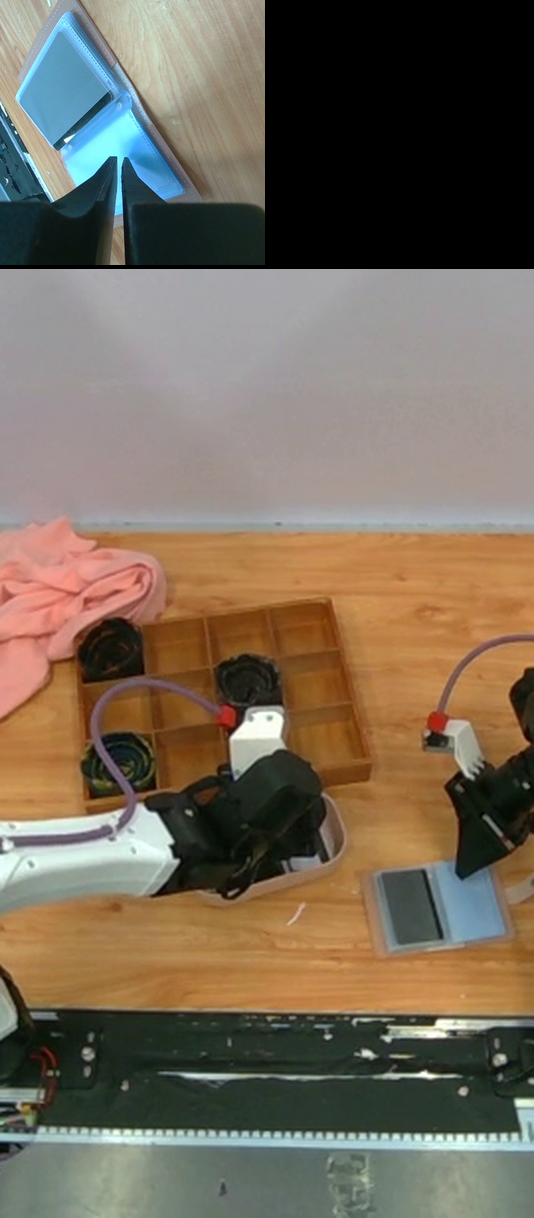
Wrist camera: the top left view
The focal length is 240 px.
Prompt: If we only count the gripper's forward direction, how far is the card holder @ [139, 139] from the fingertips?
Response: 1.1 centimetres

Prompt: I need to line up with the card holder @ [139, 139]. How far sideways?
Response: right: 1.3 centimetres

